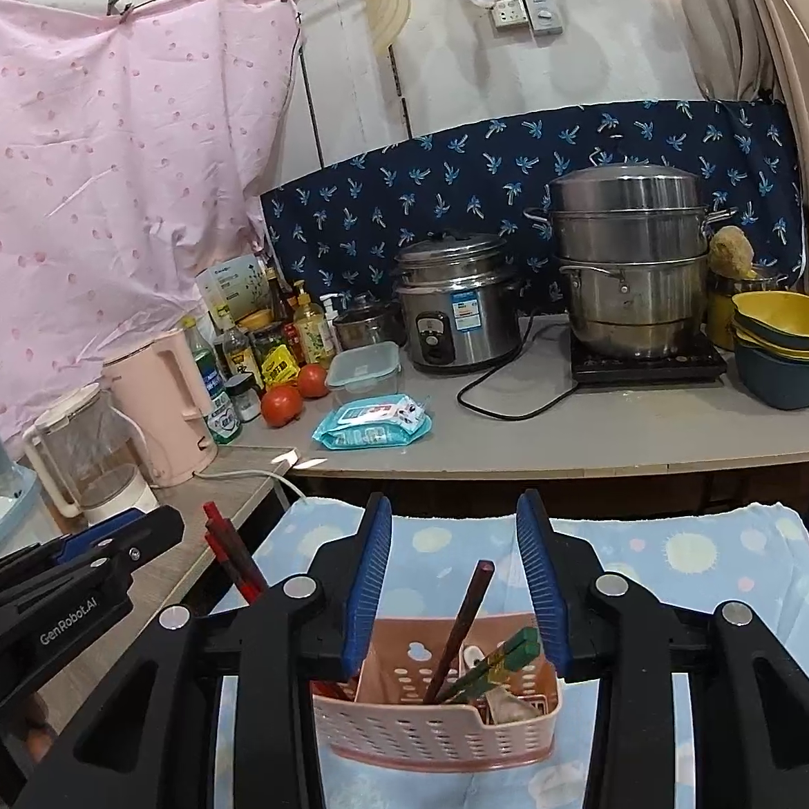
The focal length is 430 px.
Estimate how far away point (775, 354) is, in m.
0.505
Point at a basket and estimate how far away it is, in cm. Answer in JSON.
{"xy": [387, 728], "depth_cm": 20.5}
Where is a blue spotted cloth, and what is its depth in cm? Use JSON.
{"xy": [340, 223], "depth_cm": 107.9}
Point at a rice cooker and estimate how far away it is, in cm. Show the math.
Pixel: (456, 282)
Opposite edges: (400, 304), (514, 300)
Span in pixels = sqrt((514 - 400)^2 + (304 - 300)^2) = 114 px
Real span ≈ 23.0 cm
Distance from the camera = focal length * real span / span in pixels = 430 * 23.0 / 114 = 86.8 cm
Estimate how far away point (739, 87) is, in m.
0.654
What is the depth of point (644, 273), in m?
0.604
